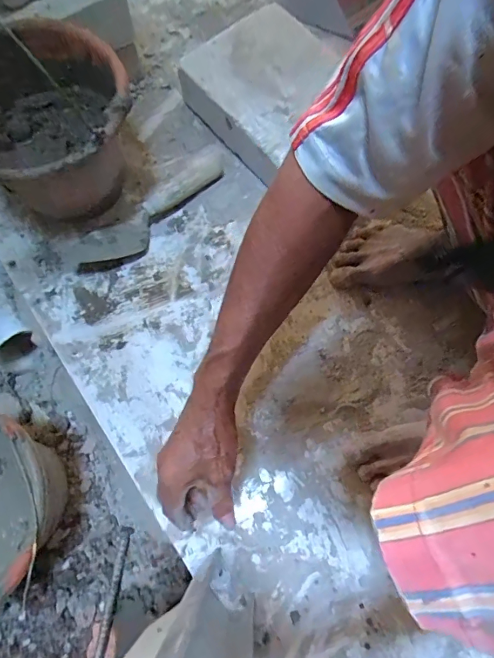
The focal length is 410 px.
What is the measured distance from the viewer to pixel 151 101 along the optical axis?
2.416 feet

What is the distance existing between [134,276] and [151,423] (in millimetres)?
222

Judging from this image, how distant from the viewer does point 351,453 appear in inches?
20.47

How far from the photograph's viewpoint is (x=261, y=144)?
618 mm

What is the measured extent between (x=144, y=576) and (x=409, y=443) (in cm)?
42.0

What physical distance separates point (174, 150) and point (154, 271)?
220 millimetres

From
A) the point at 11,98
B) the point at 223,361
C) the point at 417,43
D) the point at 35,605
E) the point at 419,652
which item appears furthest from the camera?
the point at 11,98

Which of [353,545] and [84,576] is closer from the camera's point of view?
[353,545]

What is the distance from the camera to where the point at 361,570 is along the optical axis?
49.0 centimetres

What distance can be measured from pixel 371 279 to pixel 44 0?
0.578m

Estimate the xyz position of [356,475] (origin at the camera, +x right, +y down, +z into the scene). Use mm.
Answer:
(141, 190, 523)

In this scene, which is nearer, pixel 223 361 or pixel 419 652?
pixel 223 361

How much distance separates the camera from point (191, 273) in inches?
24.76

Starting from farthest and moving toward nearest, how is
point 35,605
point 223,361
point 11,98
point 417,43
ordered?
1. point 11,98
2. point 35,605
3. point 223,361
4. point 417,43

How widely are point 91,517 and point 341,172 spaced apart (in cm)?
55.9

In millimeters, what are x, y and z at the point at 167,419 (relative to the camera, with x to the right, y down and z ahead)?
(-109, 125, 554)

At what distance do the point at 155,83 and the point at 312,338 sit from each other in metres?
0.526

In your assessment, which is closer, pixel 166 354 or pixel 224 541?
pixel 224 541

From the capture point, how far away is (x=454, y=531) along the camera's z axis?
17.3 centimetres

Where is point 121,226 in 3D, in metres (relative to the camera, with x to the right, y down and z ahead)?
(-0.192, -0.155, 0.642)

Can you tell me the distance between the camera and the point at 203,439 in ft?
1.166

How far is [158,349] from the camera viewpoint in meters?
0.587

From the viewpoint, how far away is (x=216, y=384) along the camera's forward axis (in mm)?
355
